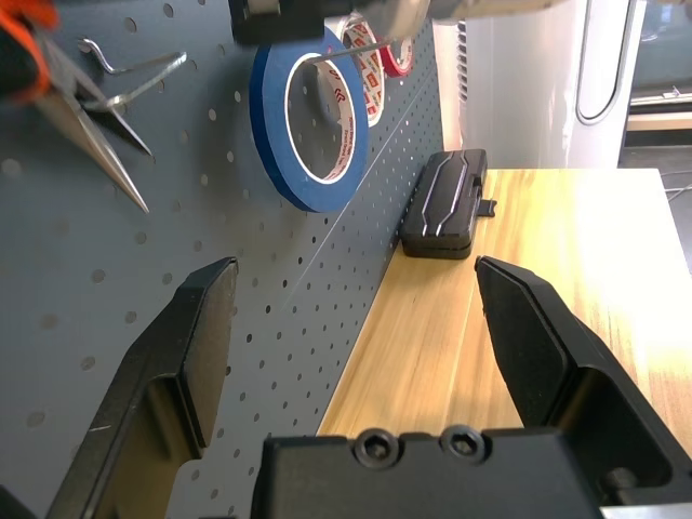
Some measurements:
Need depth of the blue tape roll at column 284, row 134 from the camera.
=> Approximately 0.232 m.
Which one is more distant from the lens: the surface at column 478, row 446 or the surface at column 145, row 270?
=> Looks like the surface at column 145, row 270.
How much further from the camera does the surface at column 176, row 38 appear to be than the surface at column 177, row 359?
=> It's 0.110 m deeper.
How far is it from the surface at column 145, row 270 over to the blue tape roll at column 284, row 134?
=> About 0.103 m, straight-line.
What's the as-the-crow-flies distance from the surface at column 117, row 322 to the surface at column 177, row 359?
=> Looks like 0.111 m.
